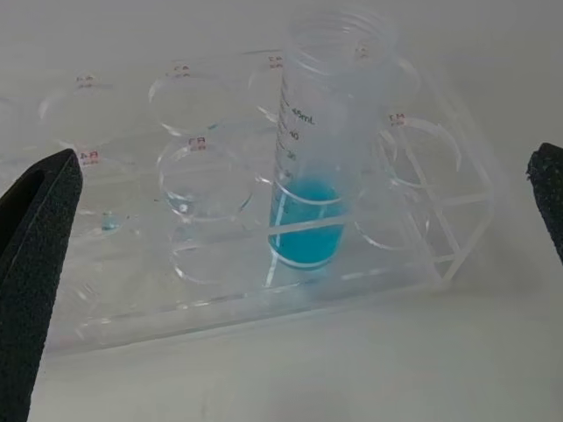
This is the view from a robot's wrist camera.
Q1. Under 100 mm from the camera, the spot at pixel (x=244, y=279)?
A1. no

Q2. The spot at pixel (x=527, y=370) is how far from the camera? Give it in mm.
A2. about 245 mm

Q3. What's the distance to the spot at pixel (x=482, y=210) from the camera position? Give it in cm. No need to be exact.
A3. about 29 cm

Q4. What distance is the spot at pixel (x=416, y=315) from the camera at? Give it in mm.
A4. about 253 mm

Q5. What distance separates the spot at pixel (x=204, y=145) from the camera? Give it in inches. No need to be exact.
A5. about 11 in

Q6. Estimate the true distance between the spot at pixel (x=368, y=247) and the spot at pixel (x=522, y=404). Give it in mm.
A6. about 90 mm

